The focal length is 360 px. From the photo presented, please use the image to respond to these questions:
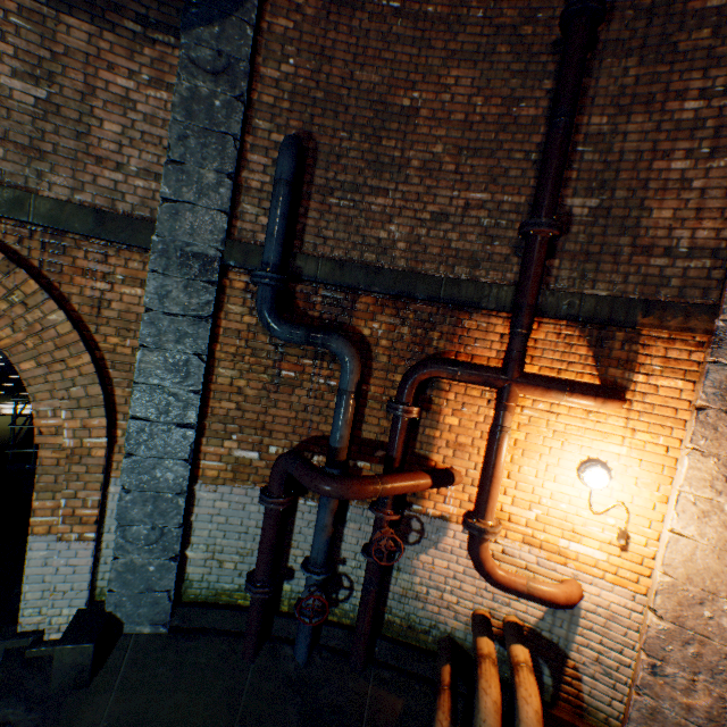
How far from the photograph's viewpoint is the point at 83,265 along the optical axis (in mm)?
3707

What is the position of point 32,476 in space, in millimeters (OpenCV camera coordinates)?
(-6337, 2163, 6957)

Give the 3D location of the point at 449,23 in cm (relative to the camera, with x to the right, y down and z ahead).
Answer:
(94, -372, 397)

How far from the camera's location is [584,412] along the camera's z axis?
3.72 metres

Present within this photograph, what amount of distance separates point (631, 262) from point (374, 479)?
3.28 m

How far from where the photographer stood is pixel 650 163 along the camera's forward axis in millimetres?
3527

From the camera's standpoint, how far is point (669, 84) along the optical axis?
11.4ft

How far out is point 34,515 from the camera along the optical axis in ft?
12.6

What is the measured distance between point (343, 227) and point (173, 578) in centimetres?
440

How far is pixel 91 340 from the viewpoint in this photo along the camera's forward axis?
381 centimetres

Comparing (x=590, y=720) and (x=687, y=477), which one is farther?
(x=590, y=720)

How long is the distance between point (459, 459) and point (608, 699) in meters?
2.66

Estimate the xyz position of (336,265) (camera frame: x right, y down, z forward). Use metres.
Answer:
(-0.30, -1.10, 4.07)

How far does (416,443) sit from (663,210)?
11.1 feet

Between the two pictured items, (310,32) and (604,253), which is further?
(310,32)

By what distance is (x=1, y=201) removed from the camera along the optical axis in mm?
3328

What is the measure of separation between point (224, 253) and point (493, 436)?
135 inches

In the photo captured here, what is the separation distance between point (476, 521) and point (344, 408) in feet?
5.75

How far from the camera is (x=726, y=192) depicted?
328cm

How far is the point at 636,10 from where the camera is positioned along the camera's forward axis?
11.7 ft
